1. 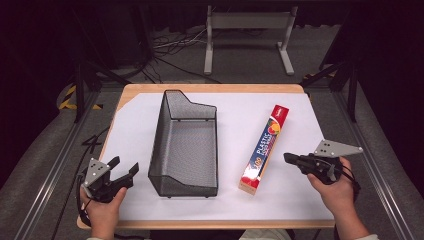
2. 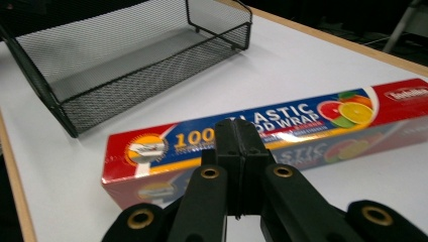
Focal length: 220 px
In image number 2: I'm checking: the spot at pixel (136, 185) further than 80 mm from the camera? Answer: yes
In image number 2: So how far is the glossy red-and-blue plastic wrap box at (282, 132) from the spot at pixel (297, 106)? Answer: 42 mm
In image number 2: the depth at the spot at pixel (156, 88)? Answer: 307 mm
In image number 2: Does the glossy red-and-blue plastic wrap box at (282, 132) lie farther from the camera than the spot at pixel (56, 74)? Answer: no
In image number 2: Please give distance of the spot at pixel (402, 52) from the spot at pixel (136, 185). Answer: 2164 mm
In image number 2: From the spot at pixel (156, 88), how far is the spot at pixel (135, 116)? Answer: 49 mm
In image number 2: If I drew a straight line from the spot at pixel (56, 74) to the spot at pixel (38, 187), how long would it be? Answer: 216 mm
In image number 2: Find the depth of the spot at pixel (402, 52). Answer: 1646 mm
